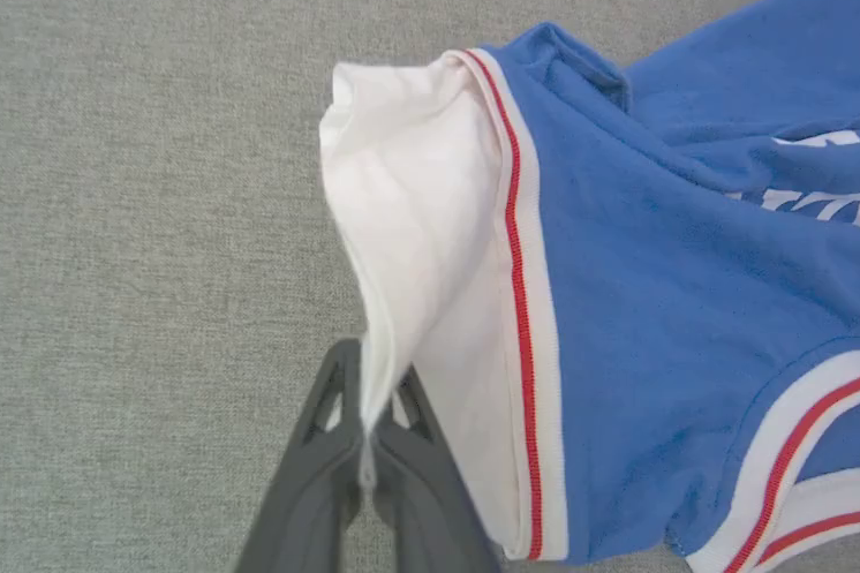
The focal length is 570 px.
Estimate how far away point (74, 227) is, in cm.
18.1
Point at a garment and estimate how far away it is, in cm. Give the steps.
Position in the image: (691, 299)
Edge pixels: (699, 29), (786, 560)
Size in the image = √((786 − 699)² + (560 − 29)²) = 538 px
Actual size ≈ 20.4 cm
Distance from the camera = focal length × actual size / size in the image = 570 × 20.4 / 538 = 21.6 cm
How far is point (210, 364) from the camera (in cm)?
17.8
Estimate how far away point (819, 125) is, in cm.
21.7
